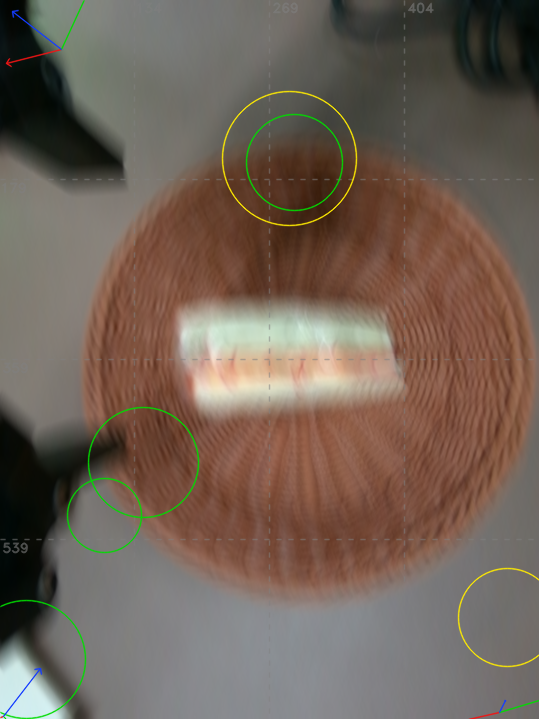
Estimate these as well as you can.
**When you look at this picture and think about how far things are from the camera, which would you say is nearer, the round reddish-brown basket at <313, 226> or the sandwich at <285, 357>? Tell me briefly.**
Closer: the sandwich

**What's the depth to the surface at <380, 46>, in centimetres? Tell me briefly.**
Roughly 34.0 cm from the viewpoint.

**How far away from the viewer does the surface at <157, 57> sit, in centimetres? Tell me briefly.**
I'd say 38.3 cm.

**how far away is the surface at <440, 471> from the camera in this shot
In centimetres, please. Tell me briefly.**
Around 27.6 cm.

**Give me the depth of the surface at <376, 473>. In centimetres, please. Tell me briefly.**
Roughly 29.9 cm.

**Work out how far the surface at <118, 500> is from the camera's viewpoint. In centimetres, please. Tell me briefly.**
Close to 35.3 cm.

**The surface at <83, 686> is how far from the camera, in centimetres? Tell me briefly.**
34.4 cm, roughly.

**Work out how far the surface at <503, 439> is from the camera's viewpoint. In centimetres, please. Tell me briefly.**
Somewhere near 24.8 cm.

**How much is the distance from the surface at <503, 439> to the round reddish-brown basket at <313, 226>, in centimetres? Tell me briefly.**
approx 19.3 cm

